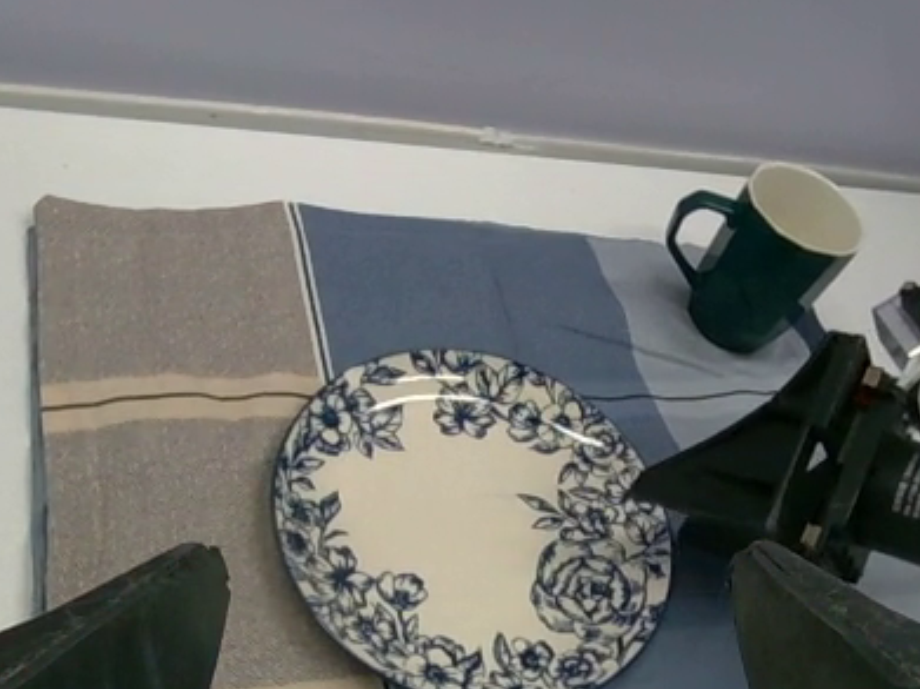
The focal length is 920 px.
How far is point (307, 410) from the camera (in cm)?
47.9
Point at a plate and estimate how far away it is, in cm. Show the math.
Position in the image: (464, 537)
Edges: (288, 438), (656, 622)
Size in the image = sqrt((656 - 288)^2 + (622 - 438)^2) = 411 px
True size: about 21.1 cm
Distance from the camera = focal length * true size / size in the image = 920 * 21.1 / 411 = 47.2 cm
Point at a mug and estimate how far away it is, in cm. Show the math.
Position in the image: (794, 231)
Edges: (690, 288), (852, 207)
Size in the image = sqrt((852 - 690)^2 + (288 - 207)^2) = 181 px
True size: about 11.4 cm
Distance from the camera = focal length * true size / size in the image = 920 * 11.4 / 181 = 57.9 cm
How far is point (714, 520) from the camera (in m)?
0.434
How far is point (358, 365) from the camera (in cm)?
50.7
